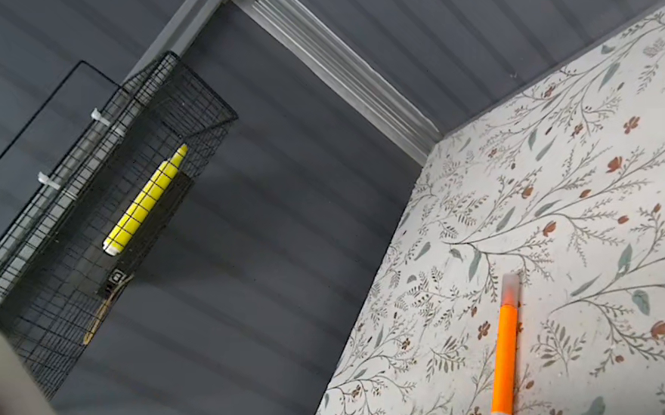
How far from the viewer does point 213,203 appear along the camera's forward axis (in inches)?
28.33

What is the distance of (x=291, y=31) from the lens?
0.81 m

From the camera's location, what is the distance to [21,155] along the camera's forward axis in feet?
2.14

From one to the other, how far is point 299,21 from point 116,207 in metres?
0.36

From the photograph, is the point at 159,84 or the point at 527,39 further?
the point at 159,84

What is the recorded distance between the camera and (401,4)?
2.345 feet

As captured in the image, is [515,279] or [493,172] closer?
[515,279]

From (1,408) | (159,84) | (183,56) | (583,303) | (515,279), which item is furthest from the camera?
(183,56)

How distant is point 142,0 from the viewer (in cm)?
75.4

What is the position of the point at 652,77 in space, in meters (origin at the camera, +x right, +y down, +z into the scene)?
(0.285, -0.110, 0.425)

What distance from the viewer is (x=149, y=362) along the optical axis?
64.3 cm

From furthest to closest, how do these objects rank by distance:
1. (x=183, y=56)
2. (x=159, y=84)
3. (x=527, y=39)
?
1. (x=183, y=56)
2. (x=159, y=84)
3. (x=527, y=39)

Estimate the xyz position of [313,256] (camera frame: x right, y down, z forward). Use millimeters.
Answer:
(-23, 71, 757)

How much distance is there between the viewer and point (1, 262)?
1.969 ft

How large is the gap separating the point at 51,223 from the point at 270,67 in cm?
34.9

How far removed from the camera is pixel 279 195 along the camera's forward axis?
0.76 metres

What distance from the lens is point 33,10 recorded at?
2.289 ft

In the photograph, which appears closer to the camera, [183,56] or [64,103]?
[64,103]

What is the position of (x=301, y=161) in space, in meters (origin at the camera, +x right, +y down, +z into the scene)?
(-0.038, -0.059, 0.789)

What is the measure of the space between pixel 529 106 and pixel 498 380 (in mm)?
365

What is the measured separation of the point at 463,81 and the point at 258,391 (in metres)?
0.51

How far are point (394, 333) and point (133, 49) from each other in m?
0.47

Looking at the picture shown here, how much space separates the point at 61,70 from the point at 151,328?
0.30m
